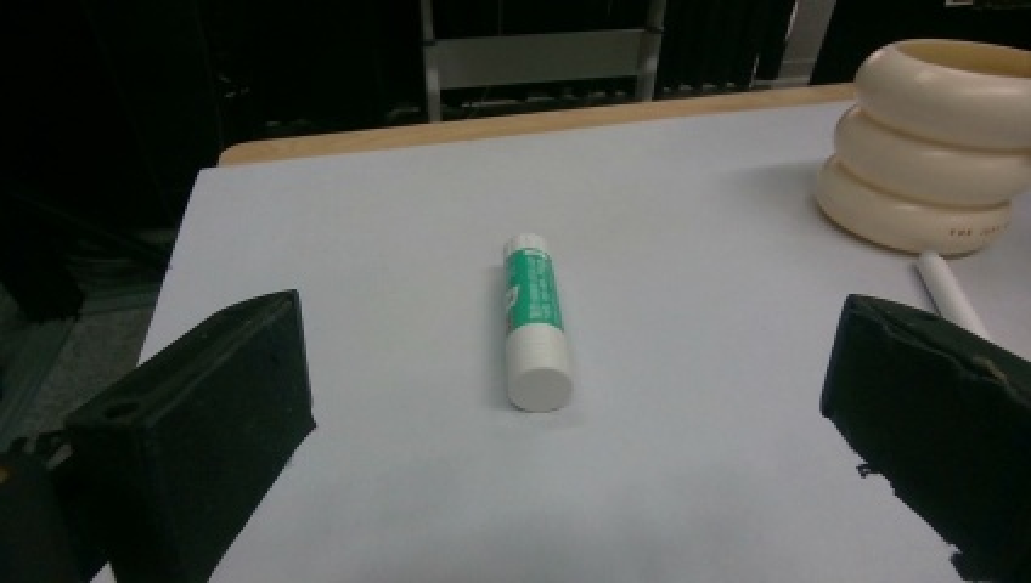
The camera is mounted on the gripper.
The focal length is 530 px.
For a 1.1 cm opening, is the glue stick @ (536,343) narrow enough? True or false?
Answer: false
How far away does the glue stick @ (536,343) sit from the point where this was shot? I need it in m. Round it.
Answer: 0.21
